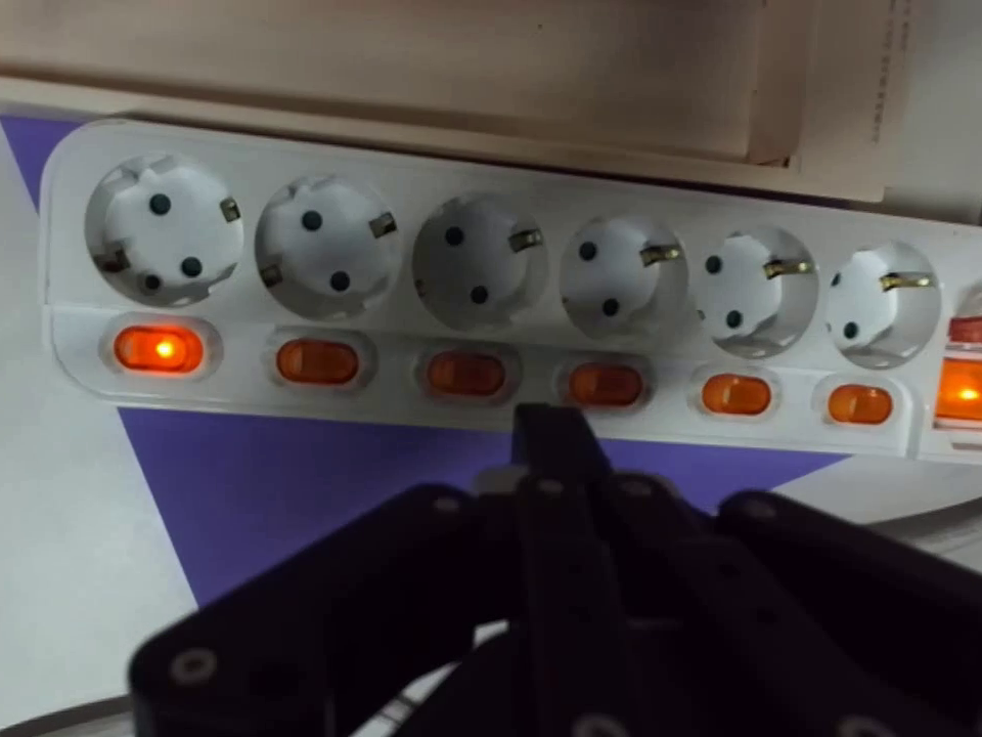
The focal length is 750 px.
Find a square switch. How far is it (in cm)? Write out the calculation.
Pixel: (971, 389)
Edge pixels: (967, 421), (973, 359)
Apparent size = √((973 − 967)² + (421 − 359)²) = 62 px
Real size ≈ 2.0 cm
Distance = focal length × real size ÷ apparent size = 750 × 2.0 ÷ 62 = 24.2 cm
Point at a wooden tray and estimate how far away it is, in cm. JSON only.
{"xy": [394, 130], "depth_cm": 21.1}
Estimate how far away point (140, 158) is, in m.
0.192
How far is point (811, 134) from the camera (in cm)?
23.1
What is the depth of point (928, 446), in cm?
23.6
